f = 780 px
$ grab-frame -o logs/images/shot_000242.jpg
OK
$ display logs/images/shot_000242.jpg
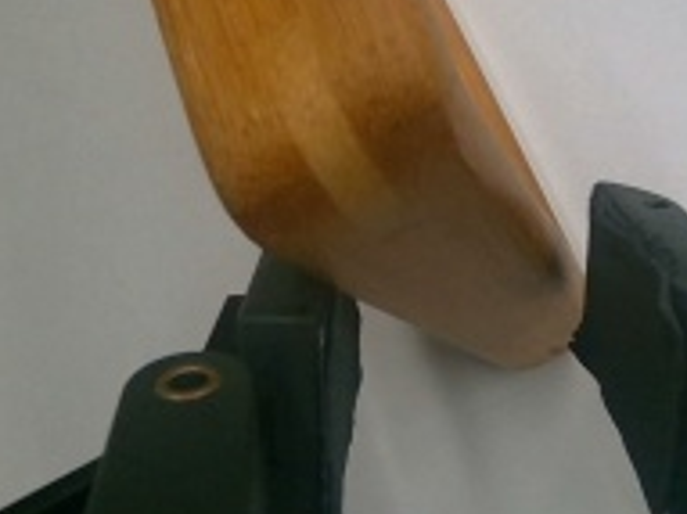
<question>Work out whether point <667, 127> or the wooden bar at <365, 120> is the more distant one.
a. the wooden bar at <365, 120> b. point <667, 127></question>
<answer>b</answer>
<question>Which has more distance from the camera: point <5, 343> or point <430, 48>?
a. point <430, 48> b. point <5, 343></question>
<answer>b</answer>
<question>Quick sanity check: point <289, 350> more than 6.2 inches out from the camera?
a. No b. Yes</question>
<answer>a</answer>
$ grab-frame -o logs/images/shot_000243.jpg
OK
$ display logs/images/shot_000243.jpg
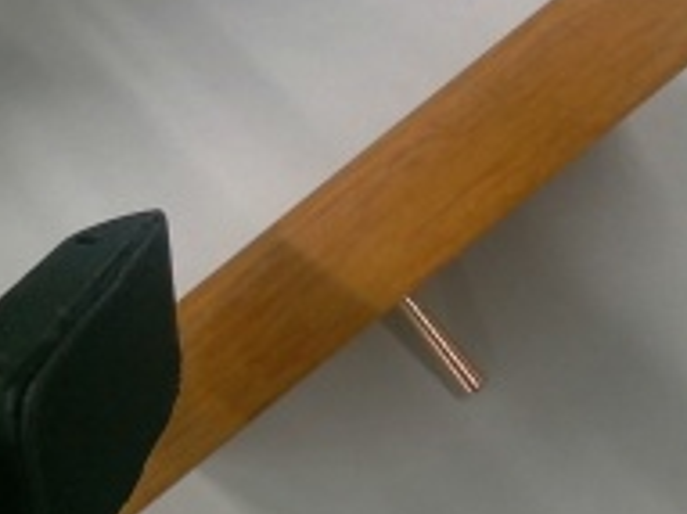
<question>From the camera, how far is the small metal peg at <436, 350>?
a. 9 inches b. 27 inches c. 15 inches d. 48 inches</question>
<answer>a</answer>
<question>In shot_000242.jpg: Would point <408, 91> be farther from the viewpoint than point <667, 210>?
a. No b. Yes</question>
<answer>a</answer>
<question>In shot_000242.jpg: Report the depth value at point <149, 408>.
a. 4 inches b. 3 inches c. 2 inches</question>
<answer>b</answer>
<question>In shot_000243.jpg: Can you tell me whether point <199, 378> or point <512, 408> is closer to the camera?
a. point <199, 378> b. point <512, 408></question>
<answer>a</answer>
